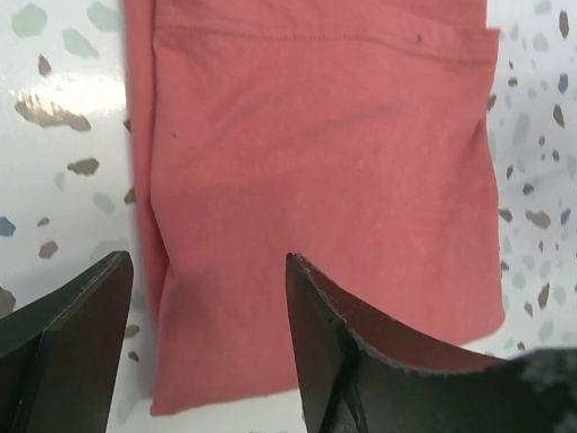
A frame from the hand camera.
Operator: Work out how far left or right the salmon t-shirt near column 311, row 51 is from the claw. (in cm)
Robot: 5.1 to the right
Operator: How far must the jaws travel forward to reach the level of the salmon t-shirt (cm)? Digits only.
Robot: 12.9
